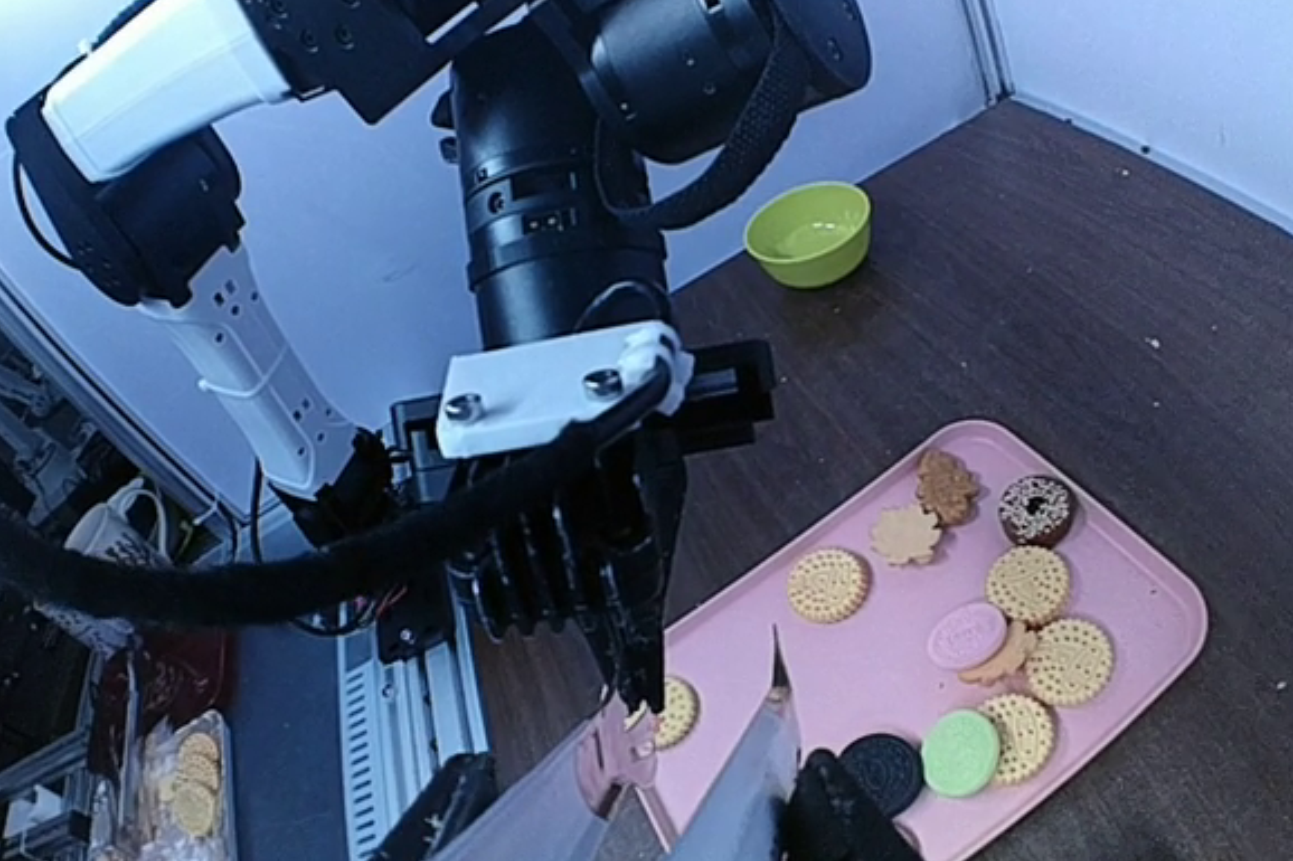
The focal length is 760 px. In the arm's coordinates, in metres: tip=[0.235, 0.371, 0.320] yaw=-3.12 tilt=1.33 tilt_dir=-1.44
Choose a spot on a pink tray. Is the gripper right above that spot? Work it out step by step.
Pink tray: pixel (864, 676)
Where the gripper would land: below the image
Error right in the image ~ 0.003 m
Error up in the image ~ 0.160 m
Image right, in the arm's axes = (cos(yaw), sin(yaw)) = (cos(-3.12), sin(-3.12)) = (-1.000, -0.022)
Image up, in the arm's axes = (-sin(yaw), cos(yaw)) = (0.022, -1.000)
Move = error right * image right + error up * image up = 0.003 * (-1.000, -0.022) + 0.160 * (0.022, -1.000) = (0.001, -0.160) m
New position = tip + move = (0.235, 0.371) + (0.001, -0.160) = (0.236, 0.211) m
Length of the move = sqrt(0.001**2 + (-0.160)**2) = 0.160 m
Lined up (within 0.02 m)? 0.160 >= 0.02, so no
